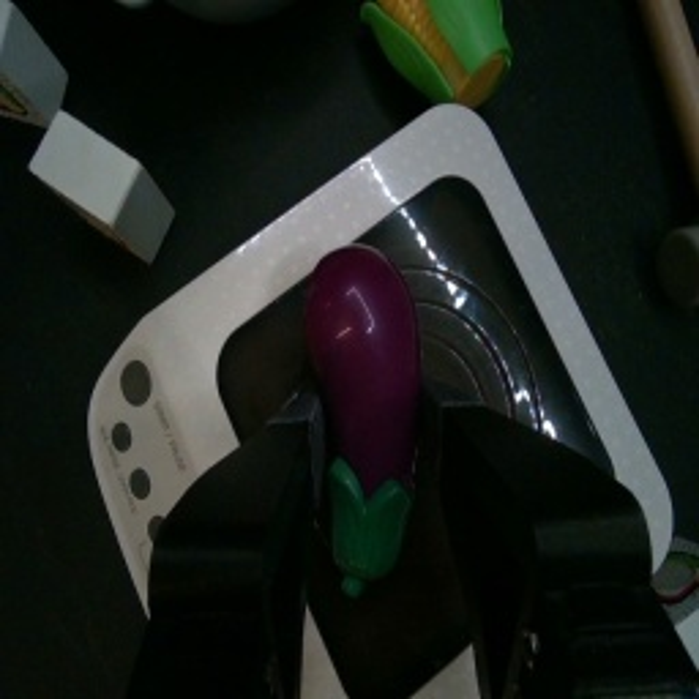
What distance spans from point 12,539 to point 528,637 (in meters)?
0.18

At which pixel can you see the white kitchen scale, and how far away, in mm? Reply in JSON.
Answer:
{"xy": [247, 301], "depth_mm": 146}

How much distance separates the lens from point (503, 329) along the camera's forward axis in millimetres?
153

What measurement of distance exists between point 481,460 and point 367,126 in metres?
0.13

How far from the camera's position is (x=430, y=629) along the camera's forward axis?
0.469 ft

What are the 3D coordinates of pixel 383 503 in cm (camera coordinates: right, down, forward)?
(0.9, 3.3, 12.2)

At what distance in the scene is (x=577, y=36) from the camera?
0.20 metres

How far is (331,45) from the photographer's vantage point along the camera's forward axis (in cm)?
19.4

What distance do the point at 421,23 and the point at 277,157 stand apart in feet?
0.23

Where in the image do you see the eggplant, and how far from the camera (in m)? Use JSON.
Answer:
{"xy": [369, 356], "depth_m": 0.116}

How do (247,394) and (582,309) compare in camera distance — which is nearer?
(247,394)

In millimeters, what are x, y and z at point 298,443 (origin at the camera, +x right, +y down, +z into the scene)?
(-13, 17, 102)

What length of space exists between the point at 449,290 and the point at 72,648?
167 millimetres

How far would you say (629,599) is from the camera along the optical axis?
0.07m

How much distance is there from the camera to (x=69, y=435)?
0.17 meters

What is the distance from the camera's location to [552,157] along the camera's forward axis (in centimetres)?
19.1

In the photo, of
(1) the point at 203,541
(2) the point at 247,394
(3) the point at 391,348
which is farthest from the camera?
(2) the point at 247,394

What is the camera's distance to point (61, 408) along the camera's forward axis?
0.17 metres
